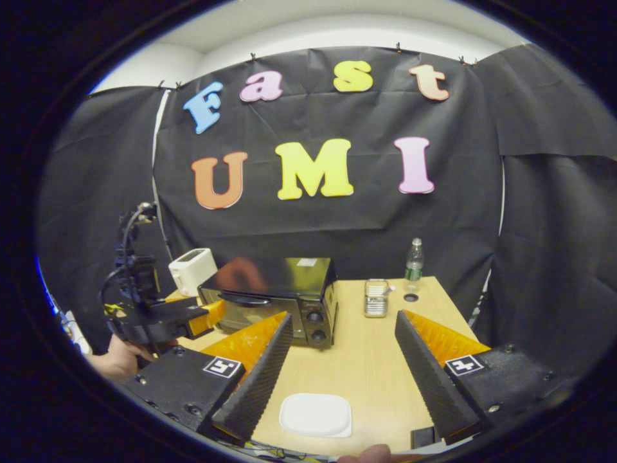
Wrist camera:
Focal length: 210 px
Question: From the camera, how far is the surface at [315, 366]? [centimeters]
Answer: 40.2 centimetres

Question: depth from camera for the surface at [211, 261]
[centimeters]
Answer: 85.1 centimetres

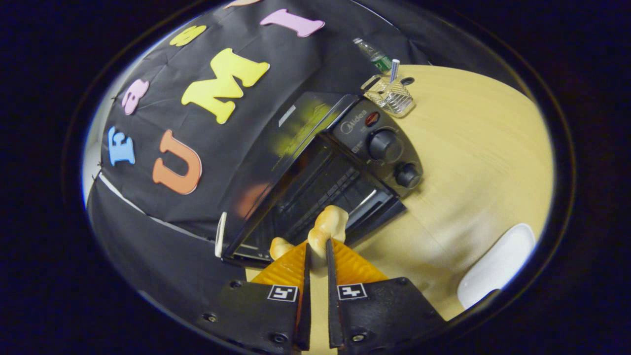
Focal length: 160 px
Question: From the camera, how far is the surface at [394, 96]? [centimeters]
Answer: 29.9 centimetres

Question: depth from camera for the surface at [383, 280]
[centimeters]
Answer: 6.3 centimetres

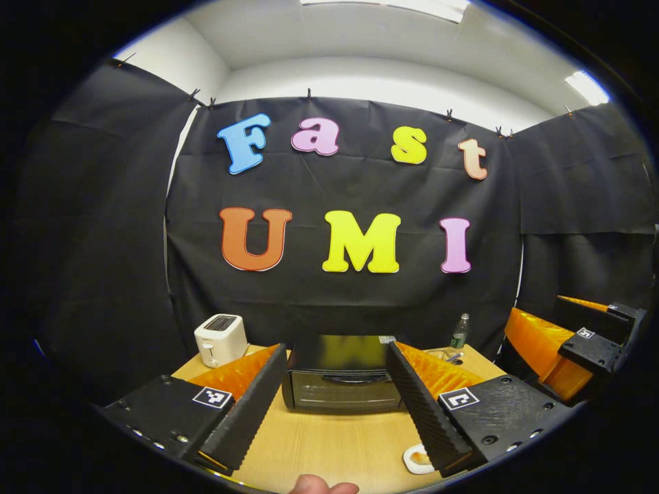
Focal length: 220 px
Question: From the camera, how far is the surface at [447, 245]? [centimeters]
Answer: 82.3 centimetres

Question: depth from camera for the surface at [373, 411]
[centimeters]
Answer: 36.5 centimetres

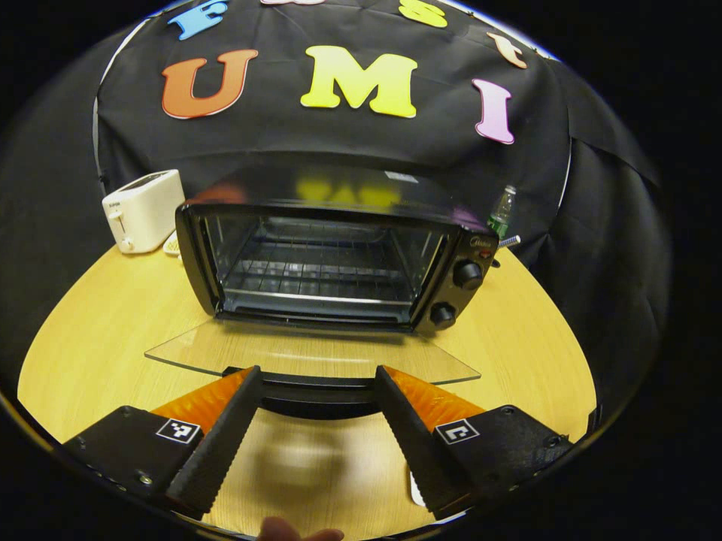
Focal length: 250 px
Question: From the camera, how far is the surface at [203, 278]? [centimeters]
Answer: 22.1 centimetres

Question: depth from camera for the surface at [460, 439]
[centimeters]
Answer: 6.1 centimetres

